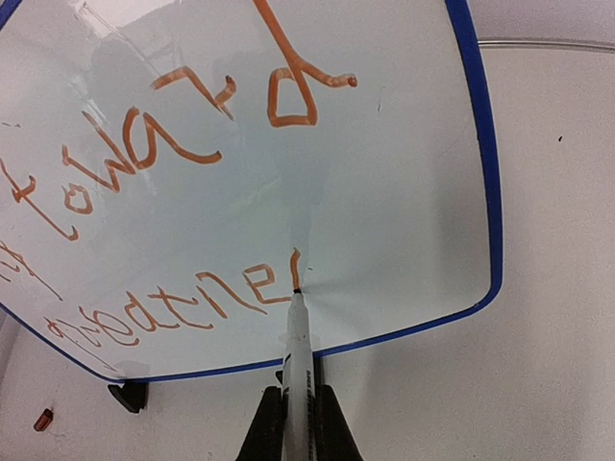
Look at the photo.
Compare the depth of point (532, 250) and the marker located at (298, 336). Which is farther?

Point (532, 250)

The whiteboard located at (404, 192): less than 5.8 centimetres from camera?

No

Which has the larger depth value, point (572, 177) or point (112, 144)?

Point (572, 177)

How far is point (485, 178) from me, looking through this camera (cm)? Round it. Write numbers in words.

Ten centimetres

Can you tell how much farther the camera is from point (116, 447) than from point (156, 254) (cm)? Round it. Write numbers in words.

Nine centimetres

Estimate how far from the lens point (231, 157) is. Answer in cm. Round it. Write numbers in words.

Ten centimetres

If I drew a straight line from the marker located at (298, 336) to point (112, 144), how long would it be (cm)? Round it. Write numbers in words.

Nine centimetres

